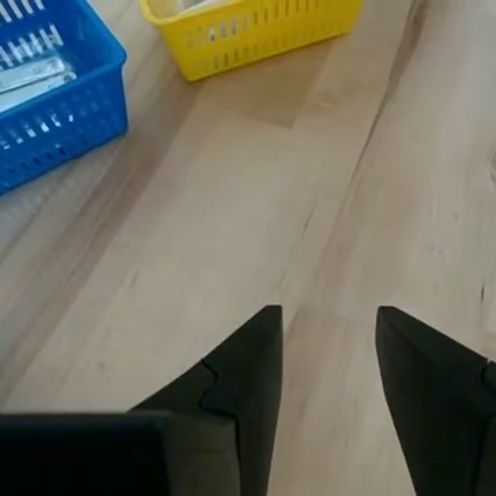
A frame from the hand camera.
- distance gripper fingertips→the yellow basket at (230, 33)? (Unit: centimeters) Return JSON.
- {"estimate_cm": 23}
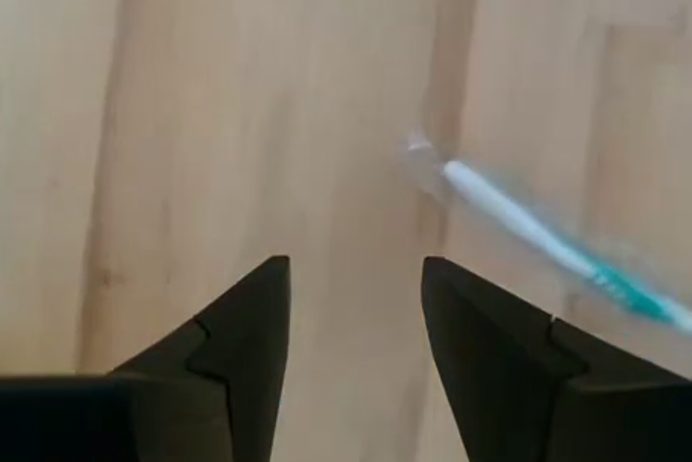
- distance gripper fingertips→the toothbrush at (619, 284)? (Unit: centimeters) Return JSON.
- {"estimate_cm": 11}
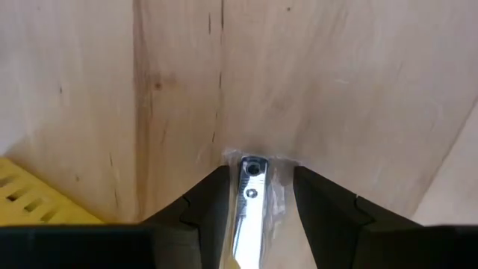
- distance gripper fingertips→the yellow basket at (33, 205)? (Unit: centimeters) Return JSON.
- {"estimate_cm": 10}
